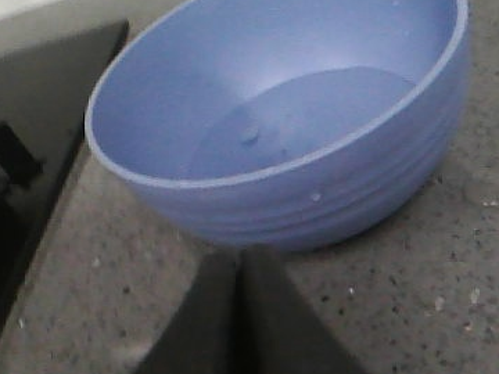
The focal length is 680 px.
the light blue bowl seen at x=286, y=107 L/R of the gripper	Right
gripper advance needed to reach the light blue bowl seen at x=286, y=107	0.208 m
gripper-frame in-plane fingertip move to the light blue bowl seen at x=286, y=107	Right: 0.024 m, down: 0.040 m
